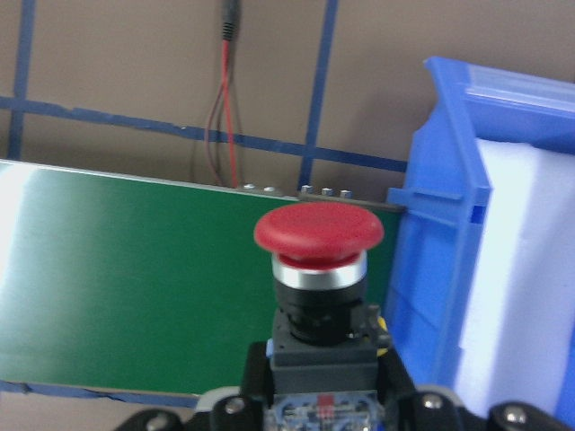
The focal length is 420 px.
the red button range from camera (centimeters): 13.1
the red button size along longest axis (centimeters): 4.3
